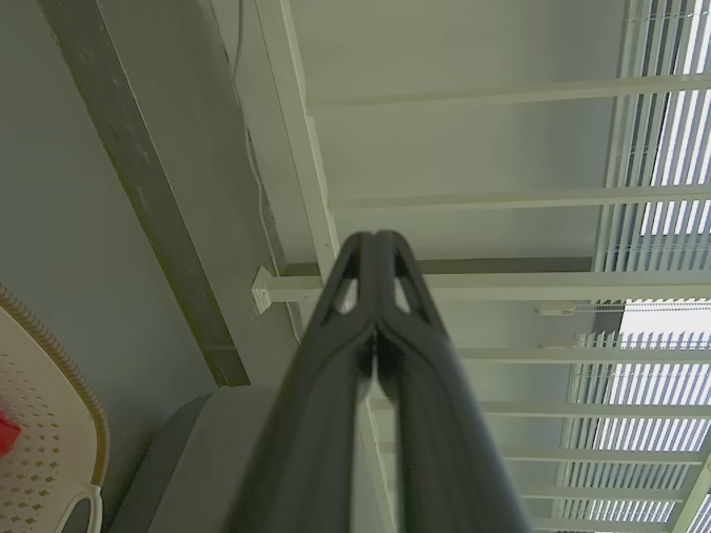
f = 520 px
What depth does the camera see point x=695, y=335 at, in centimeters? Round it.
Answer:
Approximately 110 cm.
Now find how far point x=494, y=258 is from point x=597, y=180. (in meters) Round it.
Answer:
Approximately 0.27 m.
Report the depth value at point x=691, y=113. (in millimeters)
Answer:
Approximately 851 mm.
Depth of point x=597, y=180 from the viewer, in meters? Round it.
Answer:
Approximately 1.06 m.
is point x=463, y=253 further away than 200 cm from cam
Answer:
No.
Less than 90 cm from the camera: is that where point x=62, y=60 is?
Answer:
Yes.
